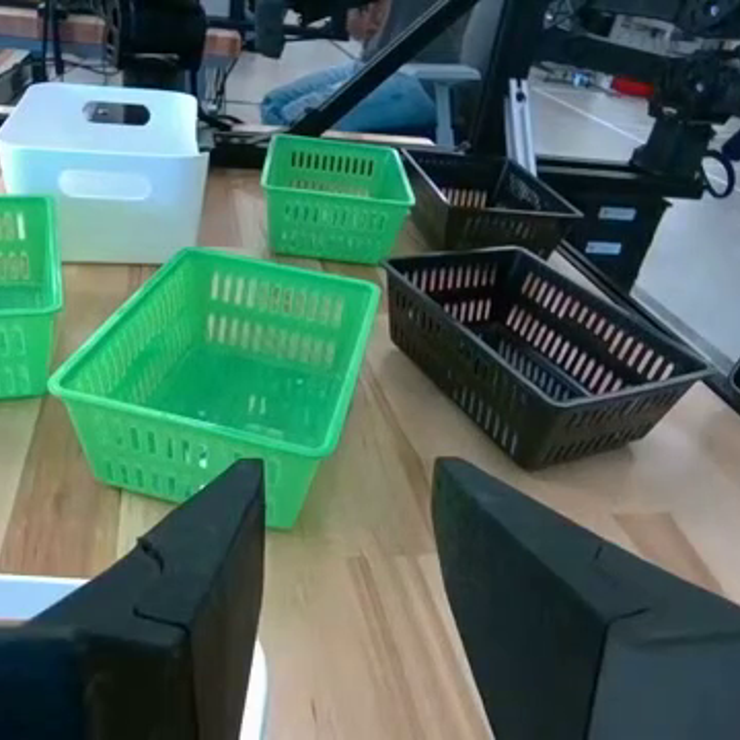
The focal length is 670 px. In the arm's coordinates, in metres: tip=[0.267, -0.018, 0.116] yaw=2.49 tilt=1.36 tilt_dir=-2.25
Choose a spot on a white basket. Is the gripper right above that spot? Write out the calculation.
White basket: pixel (120, 171)
Spot straight below the gripper: below the image
Gap right in the image ≈ -0.120 m
Gap up in the image ≈ 0.357 m
Image right, in the arm's axes = (cos(yaw), sin(yaw)) = (cos(2.49), sin(2.49)) = (-0.795, 0.606)
Image up, in the arm's axes = (-sin(yaw), cos(yaw)) = (-0.606, -0.795)
Move = gap right × image right + gap up × image up = -0.120 × (-0.795, 0.606) + 0.357 × (-0.606, -0.795) = (-0.121, -0.357) m
Goal = tip + move = (0.267, -0.018) + (-0.121, -0.357) = (0.146, -0.375) m
Distance to move = √((-0.121)² + (-0.357)²) = 0.377 m
Lined up (within 0.02 m)? 0.377 ≥ 0.02, so no
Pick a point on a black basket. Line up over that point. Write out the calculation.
Black basket: pixel (564, 377)
Spot straight below the gripper: below the image
Gap right in the image ≈ 0.171 m
Gap up in the image ≈ 0.267 m
Image right, in the arm's axes = (cos(yaw), sin(yaw)) = (cos(2.49), sin(2.49)) = (-0.795, 0.606)
Image up, in the arm's axes = (-sin(yaw), cos(yaw)) = (-0.606, -0.795)
Move = gap right × image right + gap up × image up = 0.171 × (-0.795, 0.606) + 0.267 × (-0.606, -0.795) = (-0.298, -0.109) m
Goal = tip + move = (0.267, -0.018) + (-0.298, -0.109) = (-0.031, -0.127) m
Distance to move = √((-0.298)² + (-0.109)²) = 0.317 m
Lined up to begin with (within 0.02 m)? 0.317 ≥ 0.02, so no
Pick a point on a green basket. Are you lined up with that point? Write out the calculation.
Green basket: pixel (206, 381)
Spot straight below the gripper: below the image
Gap right in the image ≈ -0.046 m
Gap up in the image ≈ 0.227 m
Image right, in the arm's axes = (cos(yaw), sin(yaw)) = (cos(2.49), sin(2.49)) = (-0.795, 0.606)
Image up, in the arm's axes = (-sin(yaw), cos(yaw)) = (-0.606, -0.795)
Move = gap right × image right + gap up × image up = -0.046 × (-0.795, 0.606) + 0.227 × (-0.606, -0.795) = (-0.101, -0.208) m
Goal = tip + move = (0.267, -0.018) + (-0.101, -0.208) = (0.166, -0.226) m
Distance to move = √((-0.101)² + (-0.208)²) = 0.231 m
Lined up (within 0.02 m)? 0.231 ≥ 0.02, so no
